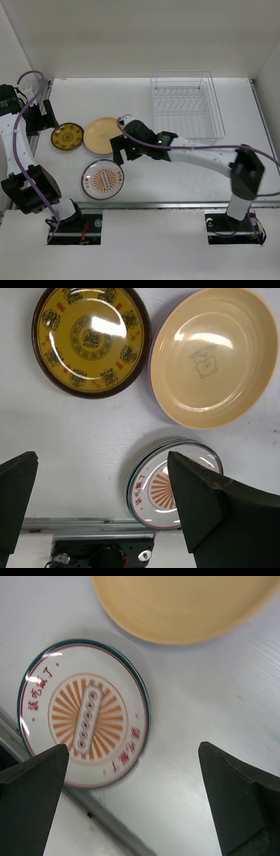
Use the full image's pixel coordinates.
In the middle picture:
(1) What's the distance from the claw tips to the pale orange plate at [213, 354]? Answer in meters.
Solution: 0.293 meters
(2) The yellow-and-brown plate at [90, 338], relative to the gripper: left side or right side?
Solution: left
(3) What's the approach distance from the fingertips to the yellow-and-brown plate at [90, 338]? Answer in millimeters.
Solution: 196 millimeters
